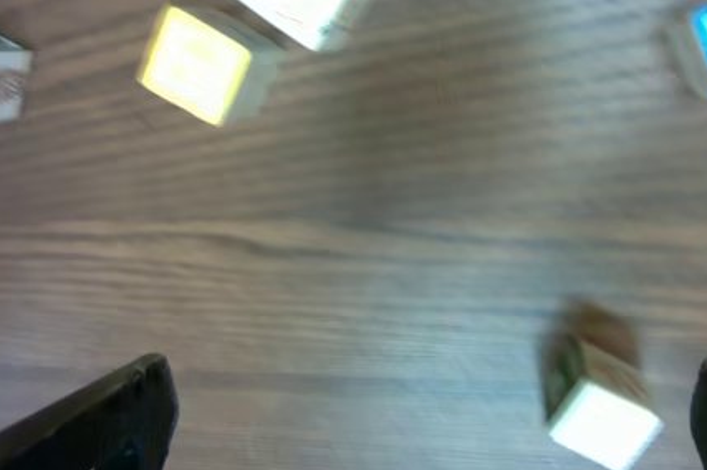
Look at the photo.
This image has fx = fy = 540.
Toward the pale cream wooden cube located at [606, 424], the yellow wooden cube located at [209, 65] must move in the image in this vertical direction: down.
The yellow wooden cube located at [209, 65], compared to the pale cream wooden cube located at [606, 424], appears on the left side in the image.
